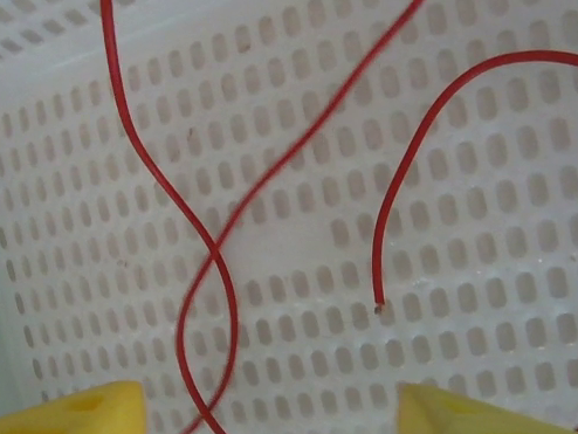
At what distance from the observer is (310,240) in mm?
171

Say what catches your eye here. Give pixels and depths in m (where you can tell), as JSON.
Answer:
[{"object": "red cable", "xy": [224, 271]}, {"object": "white basket", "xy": [502, 206], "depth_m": 0.157}]

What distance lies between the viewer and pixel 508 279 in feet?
0.518

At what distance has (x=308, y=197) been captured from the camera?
0.559 ft

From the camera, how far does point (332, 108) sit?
16.6 centimetres

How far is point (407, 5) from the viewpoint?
158 millimetres

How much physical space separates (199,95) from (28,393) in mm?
156

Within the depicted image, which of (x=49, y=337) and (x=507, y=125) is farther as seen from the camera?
(x=49, y=337)

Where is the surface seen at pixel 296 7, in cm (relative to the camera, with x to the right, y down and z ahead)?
(0.3, -7.4, 16.6)

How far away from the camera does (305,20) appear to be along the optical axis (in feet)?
0.544

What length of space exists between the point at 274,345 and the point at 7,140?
0.146 m

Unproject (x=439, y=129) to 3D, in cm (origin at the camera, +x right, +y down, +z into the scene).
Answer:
(5.1, -2.9, 15.9)

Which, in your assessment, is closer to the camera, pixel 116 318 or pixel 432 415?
pixel 432 415

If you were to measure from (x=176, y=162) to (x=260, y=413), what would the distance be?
10.5 cm

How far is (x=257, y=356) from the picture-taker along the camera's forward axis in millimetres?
178

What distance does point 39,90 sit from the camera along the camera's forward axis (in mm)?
191

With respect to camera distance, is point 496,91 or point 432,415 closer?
point 432,415

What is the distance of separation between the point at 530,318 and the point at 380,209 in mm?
62
